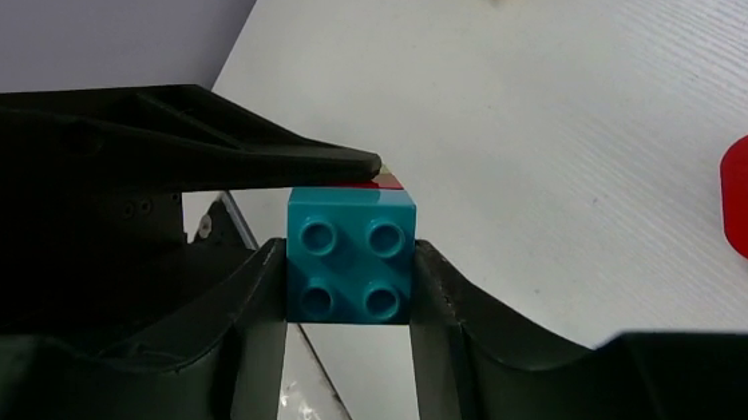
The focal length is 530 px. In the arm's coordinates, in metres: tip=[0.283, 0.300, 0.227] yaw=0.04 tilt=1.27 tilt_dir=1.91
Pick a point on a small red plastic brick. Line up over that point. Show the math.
Small red plastic brick: at (747, 190)
Going straight down, the gripper lands at: (629, 290)
Offset right in the image: about 0.069 m
Offset up in the image: about 0.040 m
Image right, in the arm's axes = (cos(yaw), sin(yaw)) = (cos(0.04), sin(0.04)) = (0.999, 0.040)
Image up, in the arm's axes = (-sin(yaw), cos(yaw)) = (-0.040, 0.999)
Move = offset right * image right + offset up * image up = 0.069 * (0.999, 0.040) + 0.040 * (-0.040, 0.999) = (0.067, 0.043) m
New position = tip + move = (0.283, 0.300) + (0.067, 0.043) = (0.350, 0.343) m
Distance to move = sqrt(0.067^2 + 0.043^2) = 0.080 m
Already lined up (within 0.02 m)? 0.080 >= 0.02, so no
